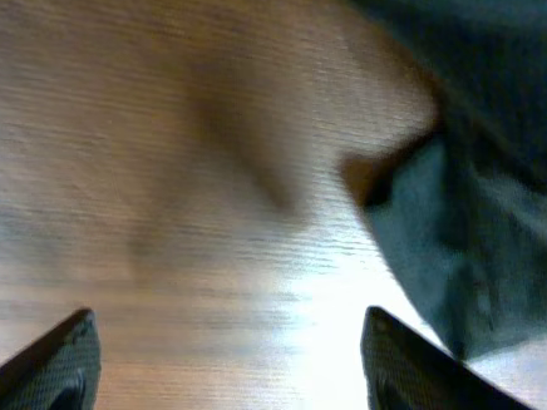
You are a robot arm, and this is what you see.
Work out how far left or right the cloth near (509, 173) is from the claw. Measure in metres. right: 0.08
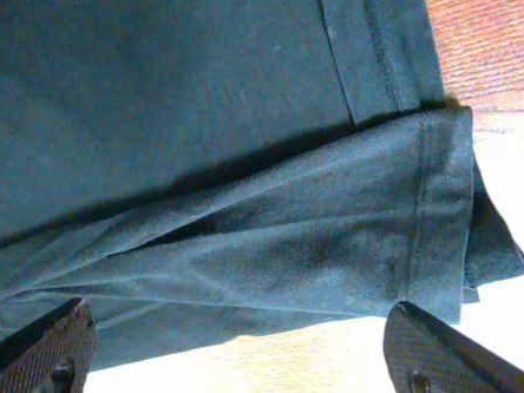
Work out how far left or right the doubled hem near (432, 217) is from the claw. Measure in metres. right: 0.10
